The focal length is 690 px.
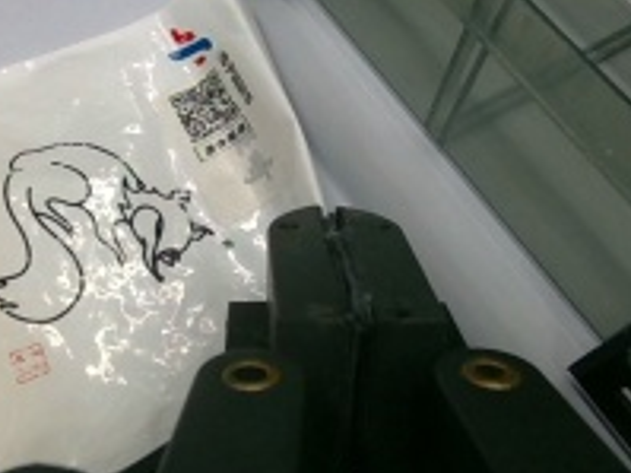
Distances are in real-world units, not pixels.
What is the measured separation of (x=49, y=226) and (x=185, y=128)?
0.100ft

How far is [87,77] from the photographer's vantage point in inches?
5.16

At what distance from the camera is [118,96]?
0.130 meters

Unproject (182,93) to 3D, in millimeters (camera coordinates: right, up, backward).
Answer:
(-26, 27, -130)

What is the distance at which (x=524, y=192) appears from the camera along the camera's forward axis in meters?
0.114

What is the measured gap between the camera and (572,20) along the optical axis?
5.86 inches

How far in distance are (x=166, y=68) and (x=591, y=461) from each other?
10.6cm

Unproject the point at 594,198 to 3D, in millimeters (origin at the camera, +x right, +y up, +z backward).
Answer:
(39, 5, -100)

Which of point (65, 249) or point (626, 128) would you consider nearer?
point (626, 128)

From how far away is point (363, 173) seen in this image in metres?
0.129

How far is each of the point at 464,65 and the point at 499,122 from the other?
0.035 feet

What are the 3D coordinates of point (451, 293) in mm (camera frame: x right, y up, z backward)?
(23, -10, -119)

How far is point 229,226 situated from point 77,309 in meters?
0.028

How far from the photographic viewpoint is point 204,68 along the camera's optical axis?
5.17 inches

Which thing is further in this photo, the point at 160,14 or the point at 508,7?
the point at 160,14

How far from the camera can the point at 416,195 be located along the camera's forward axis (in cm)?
12.7

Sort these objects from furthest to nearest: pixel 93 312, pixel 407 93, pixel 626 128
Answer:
pixel 407 93, pixel 93 312, pixel 626 128

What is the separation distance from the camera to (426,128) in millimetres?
131

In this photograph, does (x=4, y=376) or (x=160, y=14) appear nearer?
(x=4, y=376)

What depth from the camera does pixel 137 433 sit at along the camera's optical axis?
0.103 m

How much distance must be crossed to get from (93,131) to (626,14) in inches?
4.50

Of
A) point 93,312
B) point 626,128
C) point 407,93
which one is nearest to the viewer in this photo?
point 626,128
